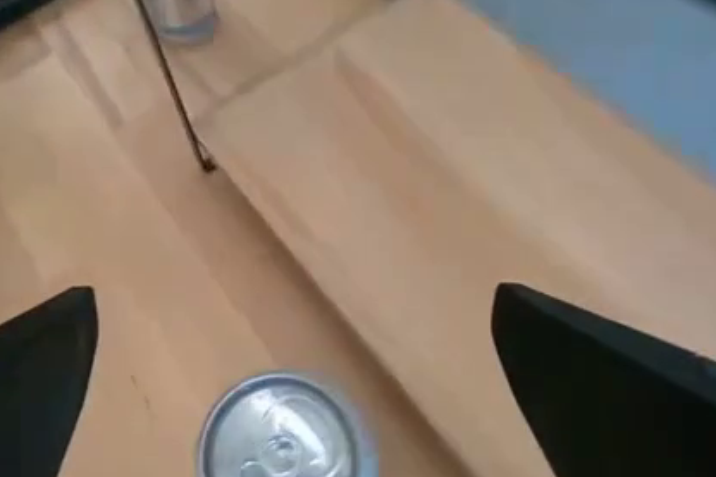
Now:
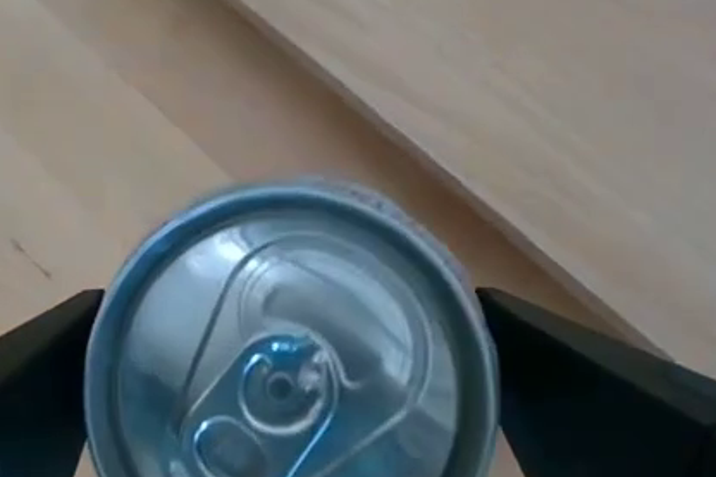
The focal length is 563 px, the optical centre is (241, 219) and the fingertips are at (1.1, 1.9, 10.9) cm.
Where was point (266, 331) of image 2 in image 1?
[278, 433]
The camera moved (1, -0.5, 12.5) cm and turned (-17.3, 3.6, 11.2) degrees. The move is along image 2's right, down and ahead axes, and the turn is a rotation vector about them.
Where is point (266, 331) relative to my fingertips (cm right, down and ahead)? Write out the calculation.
In image 1: (278, 433)
Lens distortion: small
Corrected for the turn = (278, 433) rotated by (17.3, -3.6, -11.2) degrees = (264, 247)
Shift in y = 247 − 331 = -84 px
Pixels from centre = 247 − 219 = 28 px
Depth = (focal length × move down − pixels from centre × move ahead) ÷ shift = (563 × (-0.5) − 28 × 12.5) ÷ (-84) = (-281.5 − 350) ÷ (-84) = -631.5 ÷ (-84) = 7.5 cm
Right of the camera = (x − centre x) × depth ÷ focal length = (266 − 241) × 7.5 ÷ 563 = 0.3 cm
Down from the camera = (y − centre y) × depth ÷ focal length = (331 − 219) × 7.5 ÷ 563 = 1.5 cm
From the fingertips = (right, down, depth) − fingertips = (0.3, 1.5, 7.5) − (1.1, 1.9, 10.9) = (-0.8, -0.4, -3.4) cm
If I closed now, would that point be between the fingertips? maybe
